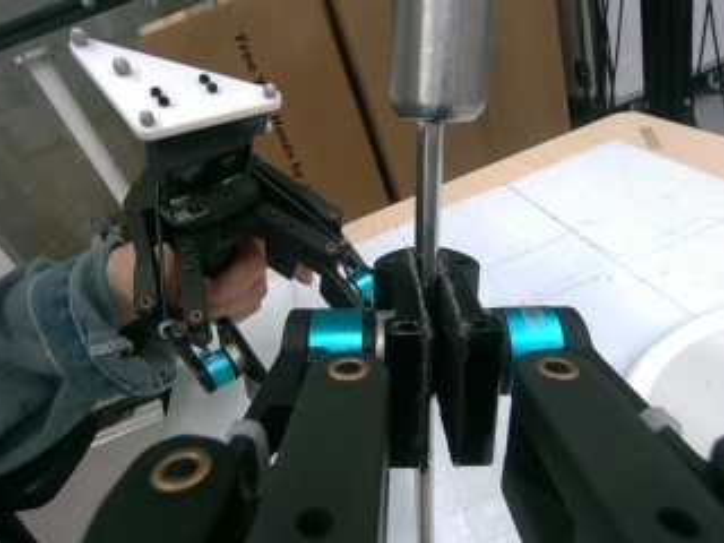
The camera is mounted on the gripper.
Pixel [186, 311] appears at a camera distance of 21.2 centimeters.
By my estimate, pixel [12, 123] is 236.6 centimeters from the camera.
Between pixel [59, 132] and pixel [569, 168], the distance is 262.0 centimeters.
Pixel [202, 123] lies at a distance from pixel [152, 64] of about 4.7 centimeters.
Pixel [587, 161] appears at a camera distance of 51.4 centimeters.
The distance between the lens and pixel [152, 64] is 23.5 centimeters.
By my estimate, pixel [202, 123] is 21.8 centimeters from the camera.
